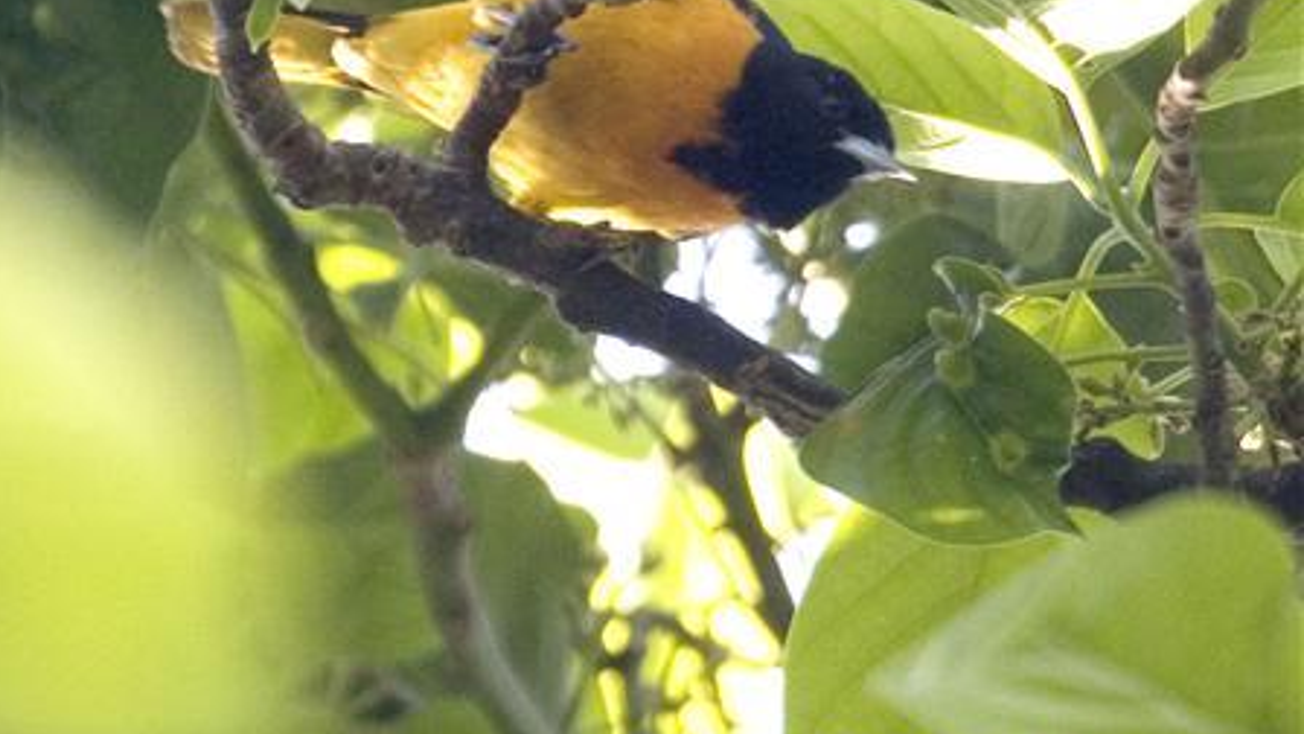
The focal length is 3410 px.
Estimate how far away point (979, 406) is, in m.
0.59
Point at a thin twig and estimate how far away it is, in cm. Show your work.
Position in the image: (309, 289)
Edge pixels: (208, 112), (403, 447)
Size in pixels = √((403 - 208)² + (447 - 112)²) = 388 px
True size ≈ 8.9 cm
Depth = focal length · true size / size in pixels = 3410 · 8.9 / 388 = 78.2 cm
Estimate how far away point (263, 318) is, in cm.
83.2
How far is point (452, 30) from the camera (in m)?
0.97
